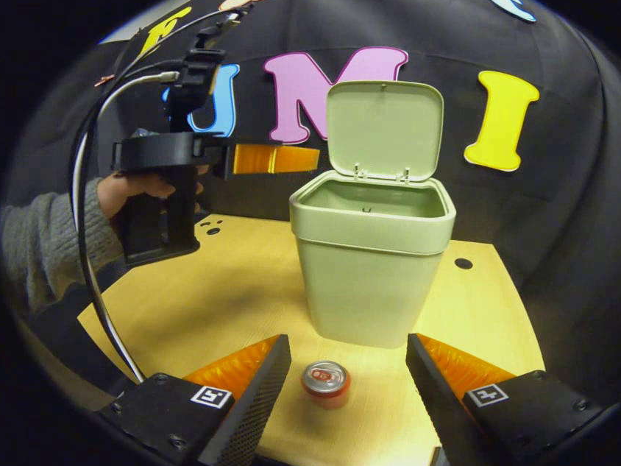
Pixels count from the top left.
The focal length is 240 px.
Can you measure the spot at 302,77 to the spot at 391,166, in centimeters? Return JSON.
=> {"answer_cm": 35.1}
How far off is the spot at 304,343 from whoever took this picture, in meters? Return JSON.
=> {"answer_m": 0.371}
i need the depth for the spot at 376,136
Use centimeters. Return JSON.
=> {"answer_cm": 34.7}
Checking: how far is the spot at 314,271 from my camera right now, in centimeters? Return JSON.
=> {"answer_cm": 30.0}
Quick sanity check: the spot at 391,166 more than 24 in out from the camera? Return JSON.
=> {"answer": false}
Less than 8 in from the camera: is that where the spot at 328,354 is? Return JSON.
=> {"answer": false}
